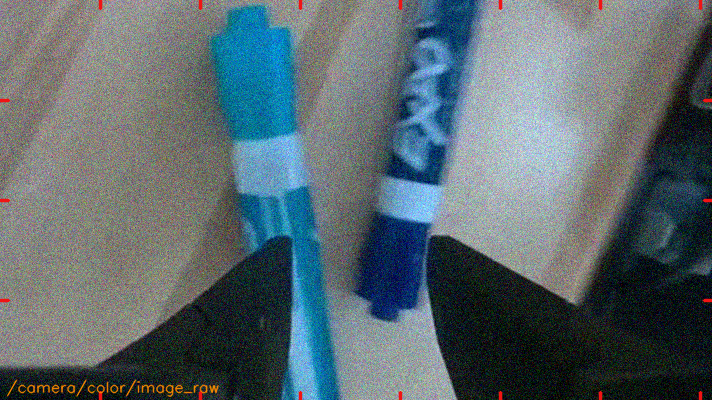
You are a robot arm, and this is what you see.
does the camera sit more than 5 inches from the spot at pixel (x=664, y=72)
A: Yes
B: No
A
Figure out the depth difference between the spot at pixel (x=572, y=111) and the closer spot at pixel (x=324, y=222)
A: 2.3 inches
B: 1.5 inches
B
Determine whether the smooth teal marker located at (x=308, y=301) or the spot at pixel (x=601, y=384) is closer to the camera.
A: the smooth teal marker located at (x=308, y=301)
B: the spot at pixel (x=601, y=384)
B
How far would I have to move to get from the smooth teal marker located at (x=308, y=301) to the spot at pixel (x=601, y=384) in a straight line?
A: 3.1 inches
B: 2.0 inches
A
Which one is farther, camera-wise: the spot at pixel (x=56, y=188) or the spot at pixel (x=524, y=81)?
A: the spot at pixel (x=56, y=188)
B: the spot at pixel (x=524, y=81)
B
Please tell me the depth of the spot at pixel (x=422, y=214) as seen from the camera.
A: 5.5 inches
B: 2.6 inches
A
